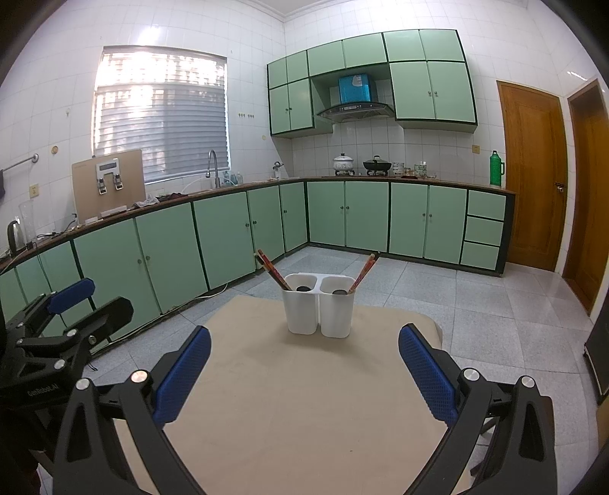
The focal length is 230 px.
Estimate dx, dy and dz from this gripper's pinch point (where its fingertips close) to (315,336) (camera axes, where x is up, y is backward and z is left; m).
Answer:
(-0.136, -0.376, -0.024)

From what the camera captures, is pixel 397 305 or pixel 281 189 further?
pixel 281 189

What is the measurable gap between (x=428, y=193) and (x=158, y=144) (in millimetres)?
2390

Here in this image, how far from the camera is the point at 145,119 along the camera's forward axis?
4.458 feet

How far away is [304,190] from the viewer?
2.500m

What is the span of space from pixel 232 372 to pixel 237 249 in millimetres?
1500

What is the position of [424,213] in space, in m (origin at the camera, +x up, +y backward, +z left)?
(0.406, -1.866, -1.070)

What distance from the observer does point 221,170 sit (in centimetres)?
216.1

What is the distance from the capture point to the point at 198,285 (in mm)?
1583

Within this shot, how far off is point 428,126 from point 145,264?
2706 mm

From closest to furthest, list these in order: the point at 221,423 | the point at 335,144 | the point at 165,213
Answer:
the point at 221,423 → the point at 165,213 → the point at 335,144

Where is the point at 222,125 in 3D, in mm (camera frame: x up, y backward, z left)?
(1393, -2029, 858)

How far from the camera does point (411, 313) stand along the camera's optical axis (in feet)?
1.807

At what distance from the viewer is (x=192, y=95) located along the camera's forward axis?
5.396 feet

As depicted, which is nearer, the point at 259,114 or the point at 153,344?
the point at 153,344

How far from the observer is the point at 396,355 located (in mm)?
421

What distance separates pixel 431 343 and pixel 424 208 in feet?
5.703

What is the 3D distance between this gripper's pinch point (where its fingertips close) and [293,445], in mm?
270

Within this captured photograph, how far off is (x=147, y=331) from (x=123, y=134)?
1.534 metres

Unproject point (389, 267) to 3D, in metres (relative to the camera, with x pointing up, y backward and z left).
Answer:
(-0.077, -1.999, -0.756)

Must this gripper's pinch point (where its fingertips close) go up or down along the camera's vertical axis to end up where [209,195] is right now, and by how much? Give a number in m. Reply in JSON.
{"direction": "up", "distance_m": 0.493}

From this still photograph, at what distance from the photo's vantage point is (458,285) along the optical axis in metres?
1.589

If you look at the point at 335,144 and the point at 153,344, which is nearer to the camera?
the point at 153,344

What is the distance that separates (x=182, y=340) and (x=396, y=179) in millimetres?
2100

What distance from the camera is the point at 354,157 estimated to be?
2.581 meters

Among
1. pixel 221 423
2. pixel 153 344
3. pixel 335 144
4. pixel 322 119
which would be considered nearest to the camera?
pixel 221 423

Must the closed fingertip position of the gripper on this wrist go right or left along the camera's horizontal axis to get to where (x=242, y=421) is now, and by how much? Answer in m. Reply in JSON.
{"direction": "left", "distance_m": 0.102}
